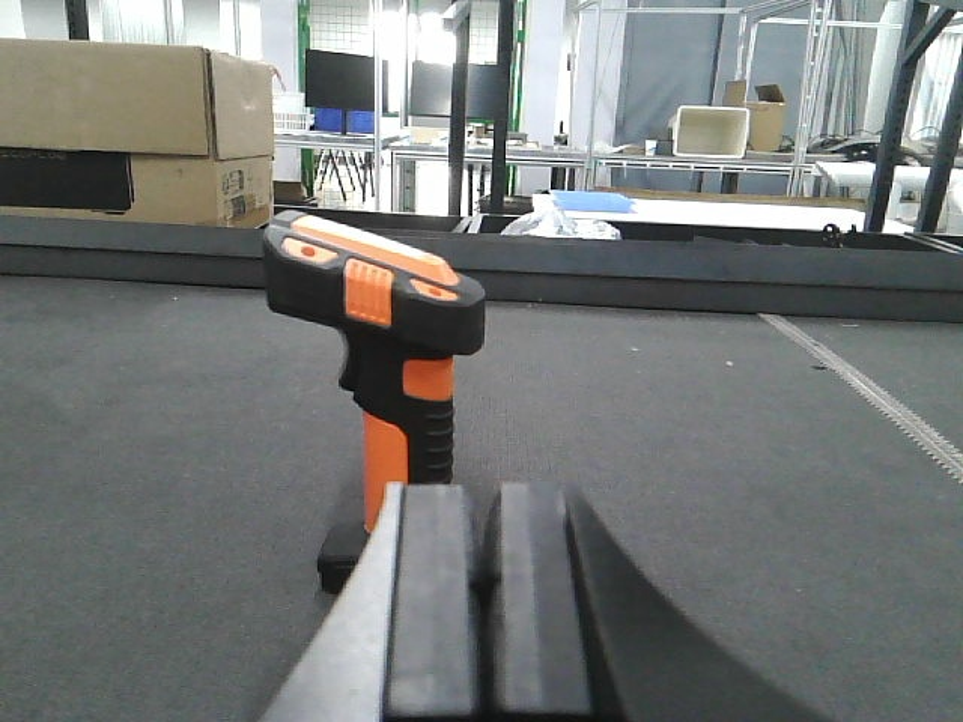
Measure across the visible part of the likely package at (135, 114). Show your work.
True size ≈ 22.0 cm
Endpoints: (131, 219), (139, 45)
Size in pixels = √((139 − 131)² + (219 − 45)²) = 174 px
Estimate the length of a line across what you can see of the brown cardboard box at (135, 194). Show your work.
True size ≈ 8.4 cm
Endpoints: (135, 219), (137, 155)
Size in pixels = √((137 − 135)² + (219 − 155)²) = 64 px
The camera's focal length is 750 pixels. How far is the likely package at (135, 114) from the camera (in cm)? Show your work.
Depth = focal length × true size ÷ size in pixels = 750 × 22.0 ÷ 174 = 94.8 cm
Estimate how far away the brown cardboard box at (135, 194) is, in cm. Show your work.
Depth = focal length × true size ÷ size in pixels = 750 × 8.4 ÷ 64 = 98.4 cm
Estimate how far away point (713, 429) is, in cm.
59.3
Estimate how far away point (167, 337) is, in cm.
77.4
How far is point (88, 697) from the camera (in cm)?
31.5
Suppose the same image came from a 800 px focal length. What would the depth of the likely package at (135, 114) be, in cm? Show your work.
Depth = focal length × true size ÷ size in pixels = 800 × 22.0 ÷ 174 = 101.1 cm
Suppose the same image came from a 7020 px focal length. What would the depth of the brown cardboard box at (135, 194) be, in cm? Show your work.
Depth = focal length × true size ÷ size in pixels = 7020 × 8.4 ÷ 64 = 921.4 cm
